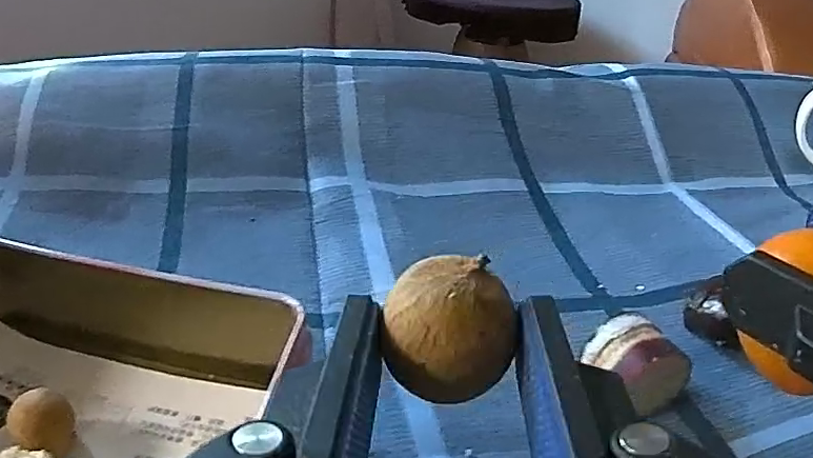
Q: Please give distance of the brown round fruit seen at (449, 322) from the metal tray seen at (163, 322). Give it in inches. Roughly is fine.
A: It's about 6 inches.
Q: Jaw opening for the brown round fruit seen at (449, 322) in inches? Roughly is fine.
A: Roughly 1 inch.
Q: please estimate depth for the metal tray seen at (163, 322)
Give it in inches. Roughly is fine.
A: Estimated at 9 inches.
